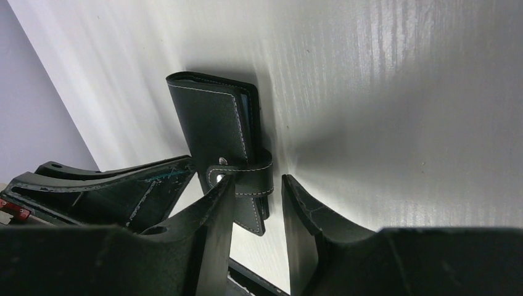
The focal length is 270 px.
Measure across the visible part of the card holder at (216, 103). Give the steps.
Real size ≈ 11.7 cm
Edge pixels: (208, 75), (260, 235)
Size in the image = √((260 - 208)² + (235 - 75)²) = 168 px
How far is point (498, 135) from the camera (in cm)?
8.2
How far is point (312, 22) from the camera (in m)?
0.108
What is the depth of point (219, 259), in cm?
9.6
